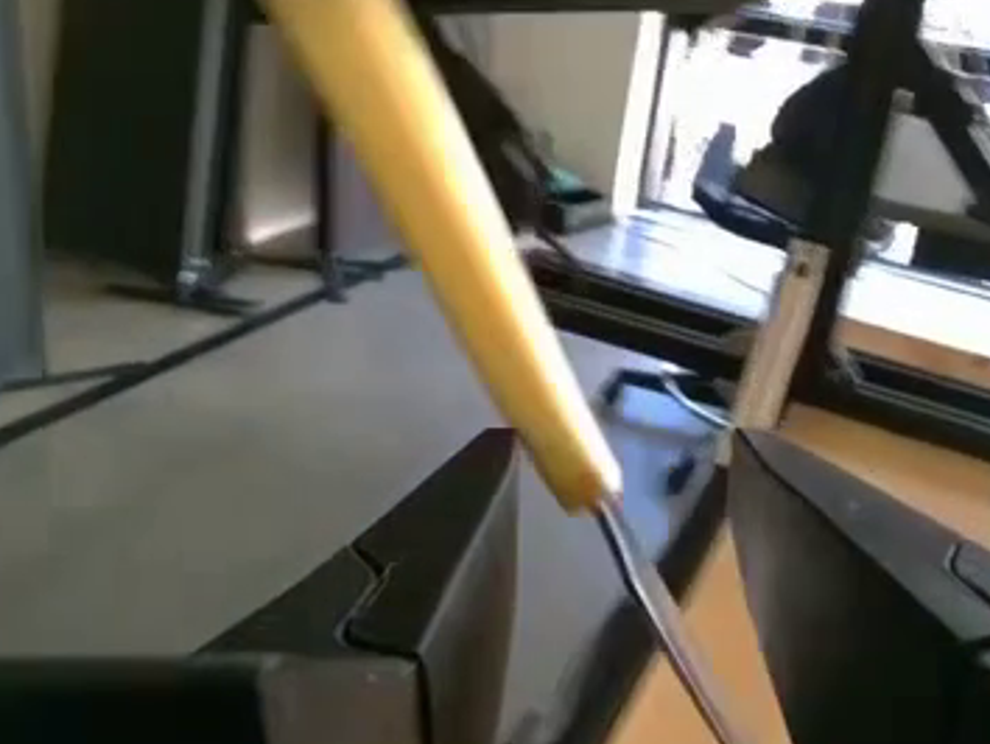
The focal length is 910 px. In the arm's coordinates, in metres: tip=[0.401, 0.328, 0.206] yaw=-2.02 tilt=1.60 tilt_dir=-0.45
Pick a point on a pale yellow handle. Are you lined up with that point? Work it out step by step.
Pale yellow handle: pixel (437, 222)
Spot straight below the gripper: (639, 458)
Gap right in the picture: about -0.026 m
Gap up in the picture: about 0.002 m
Picture right, in the arm's axes = (cos(yaw), sin(yaw)) = (cos(-2.02), sin(-2.02)) = (-0.434, -0.901)
Picture up, in the arm's axes = (-sin(yaw), cos(yaw)) = (0.901, -0.434)
Move = gap right * picture right + gap up * picture up = -0.026 * (-0.434, -0.901) + 0.002 * (0.901, -0.434) = (0.013, 0.023) m
New position = tip + move = (0.401, 0.328) + (0.013, 0.023) = (0.414, 0.351) m
Length of the move = sqrt(0.013^2 + 0.023^2) = 0.026 m
Lined up (within 0.02 m)? 0.026 >= 0.02, so no
